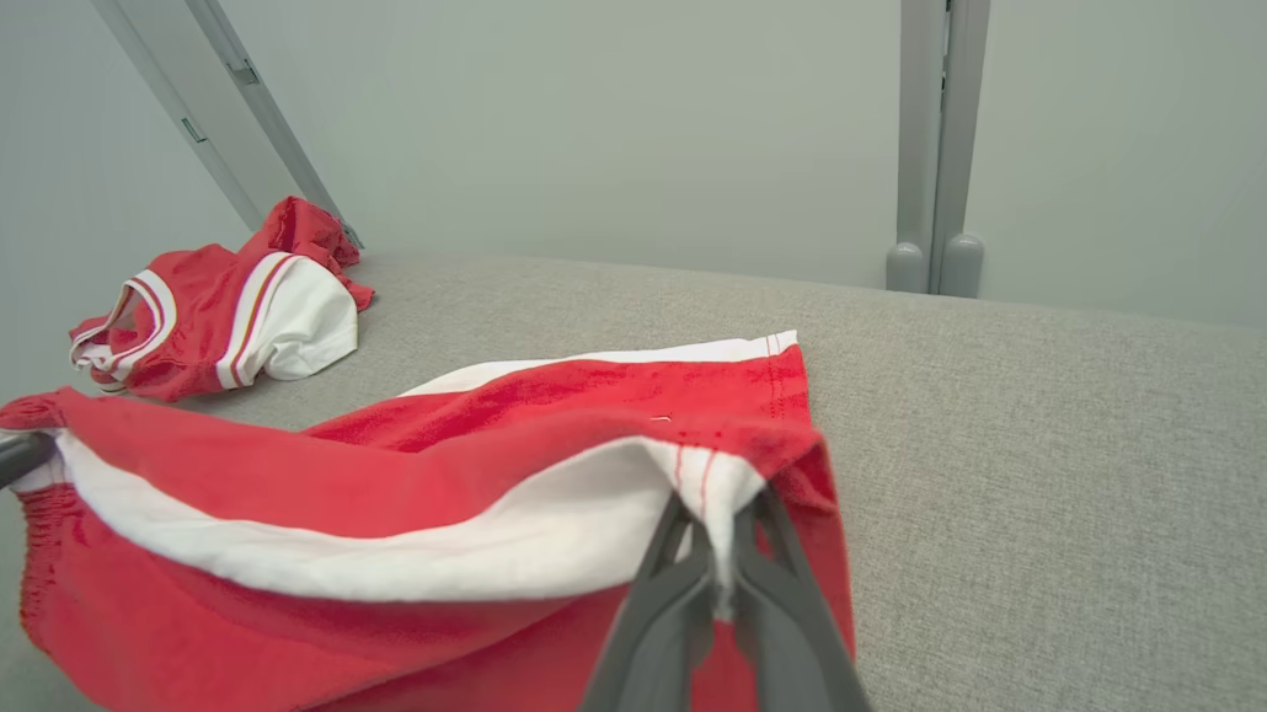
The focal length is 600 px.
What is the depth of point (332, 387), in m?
0.380
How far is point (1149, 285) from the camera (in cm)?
57.0
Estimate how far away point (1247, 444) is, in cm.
23.6
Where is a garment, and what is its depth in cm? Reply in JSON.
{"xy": [223, 316], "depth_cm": 39.1}
